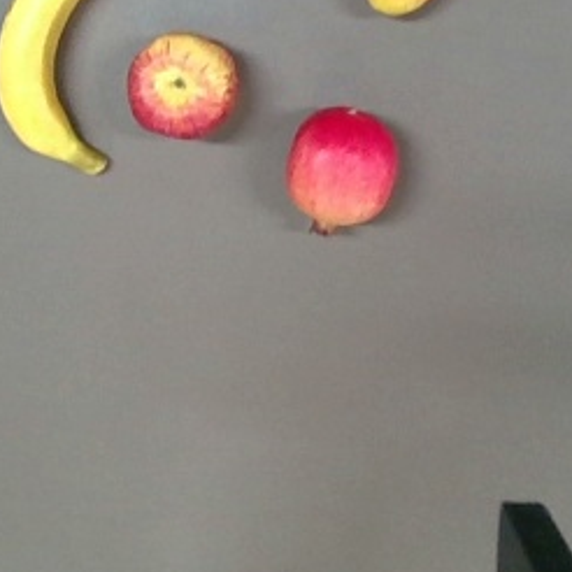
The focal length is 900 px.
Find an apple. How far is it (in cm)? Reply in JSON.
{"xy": [184, 75], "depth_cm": 58.5}
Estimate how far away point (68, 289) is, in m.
0.684
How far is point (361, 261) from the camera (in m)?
0.658
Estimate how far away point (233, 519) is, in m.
0.699
